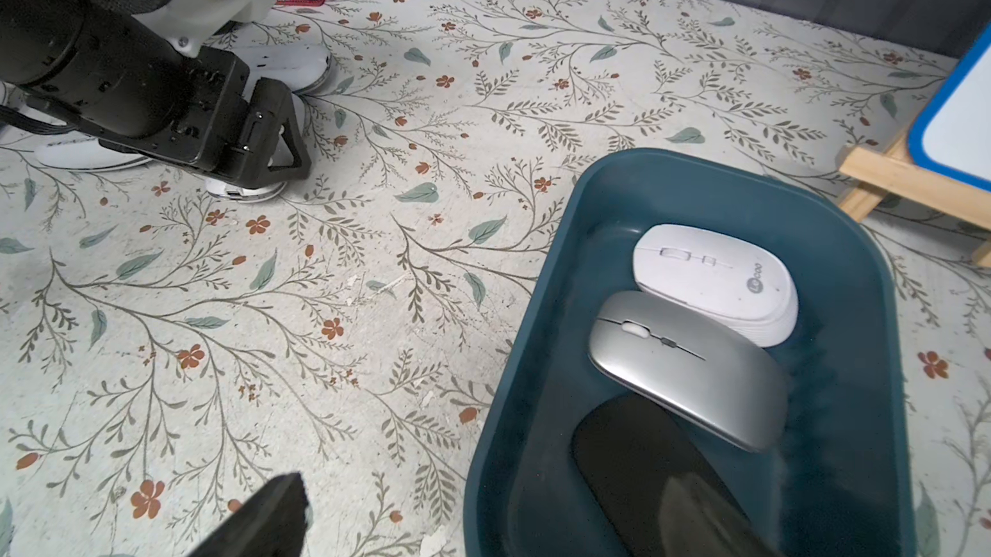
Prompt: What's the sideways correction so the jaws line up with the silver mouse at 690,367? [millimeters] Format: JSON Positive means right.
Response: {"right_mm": 109}

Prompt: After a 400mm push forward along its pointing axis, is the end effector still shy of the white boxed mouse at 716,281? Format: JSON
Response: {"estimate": false}

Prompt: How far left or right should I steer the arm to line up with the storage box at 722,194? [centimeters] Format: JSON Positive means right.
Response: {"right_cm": 14.2}

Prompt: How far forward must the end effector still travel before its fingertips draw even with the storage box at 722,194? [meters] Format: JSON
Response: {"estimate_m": 0.190}

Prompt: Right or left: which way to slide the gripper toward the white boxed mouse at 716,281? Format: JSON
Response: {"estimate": "right"}

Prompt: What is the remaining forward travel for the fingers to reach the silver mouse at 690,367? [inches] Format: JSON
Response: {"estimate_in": 4.8}

